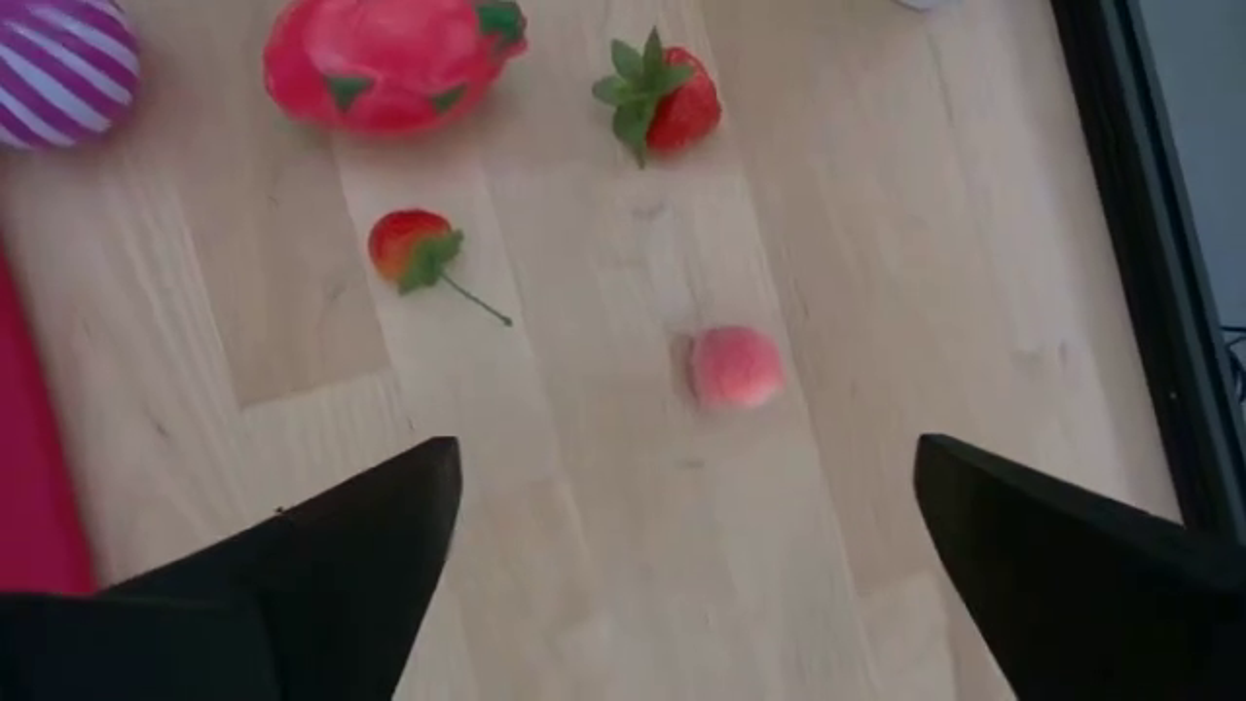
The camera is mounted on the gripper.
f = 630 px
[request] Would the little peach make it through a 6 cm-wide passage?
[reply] yes
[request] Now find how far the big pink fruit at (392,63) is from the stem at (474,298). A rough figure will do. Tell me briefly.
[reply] Roughly 7 cm in a straight line.
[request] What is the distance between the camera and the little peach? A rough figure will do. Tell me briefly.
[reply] 21 cm.
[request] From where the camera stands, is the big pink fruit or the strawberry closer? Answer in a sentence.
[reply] That would be the big pink fruit.
